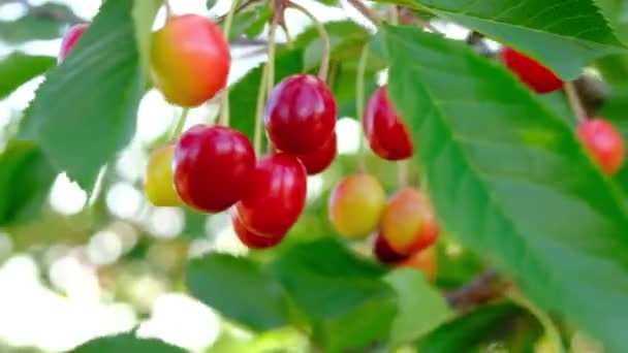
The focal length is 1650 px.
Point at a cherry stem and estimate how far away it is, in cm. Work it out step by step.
Position in the image: (360, 104)
Edges: (360, 170), (366, 44)
Size in the image = √((366 − 360)² + (170 − 44)²) = 126 px
Actual size ≈ 3.6 cm
Distance = focal length × actual size ÷ size in the image = 1650 × 3.6 ÷ 126 = 47.1 cm
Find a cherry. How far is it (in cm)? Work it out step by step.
Position in the image: (189, 60)
Edges: (188, 14), (190, 106)
Size in the image = √((190 − 188)² + (106 − 14)²) = 92 px
Actual size ≈ 2.1 cm
Distance = focal length × actual size ÷ size in the image = 1650 × 2.1 ÷ 92 = 37.7 cm
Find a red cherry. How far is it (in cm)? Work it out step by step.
Position in the image: (213, 167)
Edges: (199, 209), (225, 127)
Size in the image = √((225 − 199)² + (209 − 127)²) = 86 px
Actual size ≈ 2.0 cm
Distance = focal length × actual size ÷ size in the image = 1650 × 2.0 ÷ 86 = 38.4 cm
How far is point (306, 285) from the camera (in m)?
0.56
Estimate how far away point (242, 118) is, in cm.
47.2
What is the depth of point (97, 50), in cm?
36.2
